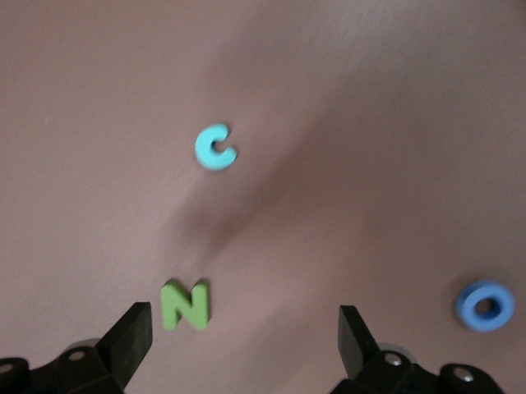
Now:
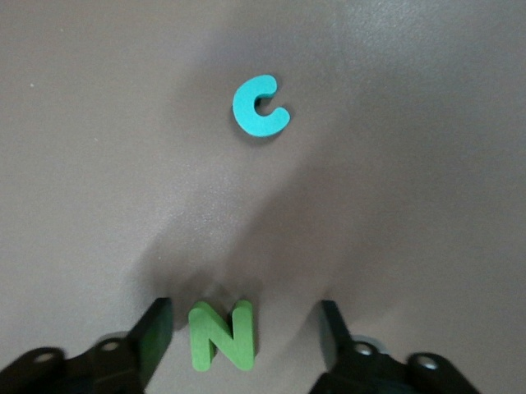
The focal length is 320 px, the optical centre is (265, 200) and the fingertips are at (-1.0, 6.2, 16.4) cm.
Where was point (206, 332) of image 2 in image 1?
[173, 304]
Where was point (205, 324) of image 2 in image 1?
[172, 299]
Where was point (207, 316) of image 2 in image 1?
[174, 293]
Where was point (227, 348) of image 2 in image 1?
[188, 315]
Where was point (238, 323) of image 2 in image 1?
[196, 298]
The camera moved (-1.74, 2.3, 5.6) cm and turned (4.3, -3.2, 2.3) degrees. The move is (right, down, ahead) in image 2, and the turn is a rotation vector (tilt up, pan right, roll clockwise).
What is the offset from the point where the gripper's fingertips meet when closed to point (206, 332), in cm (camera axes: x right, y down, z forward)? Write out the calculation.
Same point in image 1: (173, 304)
Lens distortion: small
Without the rotation = (173, 304) rotated by (-4.3, 3.2, -2.3) degrees = (195, 333)
Parallax in x = 195 - 206 = -11 px
Pixels from centre = 195 - 265 = -70 px
Depth = (focal length × move right - pixels from centre × move ahead) / parallax = (320 × (-1.74) - (-70) × 5.6) / (-11) = (-556.8 - (-392)) / (-11) = -164.8 / (-11) = 15.0 cm
Right of the camera = (x - centre x) × depth / focal length = (206 - 265) × 15.0 / 320 = -2.8 cm
Down from the camera = (y - centre y) × depth / focal length = (332 - 200) × 15.0 / 320 = 6.2 cm
Offset = (right, down, depth) - fingertips = (-2.8, 6.2, 15.0) - (-1.0, 6.2, 16.4) = (-1.8, 0.0, -1.4) cm
Is that point where the fingertips would close? yes
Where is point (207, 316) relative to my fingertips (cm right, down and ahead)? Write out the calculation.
Same point in image 1: (174, 293)
Lens distortion: small
Without the rotation = (174, 293) rotated by (-4.3, 3.2, -2.3) degrees = (195, 321)
Parallax in x = 195 - 207 = -12 px
Pixels from centre = 195 - 265 = -70 px
Depth = (focal length × move right - pixels from centre × move ahead) / parallax = (320 × (-1.74) - (-70) × 5.6) / (-12) = (-556.8 - (-392)) / (-12) = -164.8 / (-12) = 13.7 cm
Right of the camera = (x - centre x) × depth / focal length = (207 - 265) × 13.7 / 320 = -2.5 cm
Down from the camera = (y - centre y) × depth / focal length = (316 - 200) × 13.7 / 320 = 5.0 cm
Offset = (right, down, depth) - fingertips = (-2.5, 5.0, 13.7) - (-1.0, 6.2, 16.4) = (-1.5, -1.2, -2.7) cm
Is that point where the fingertips would close? maybe
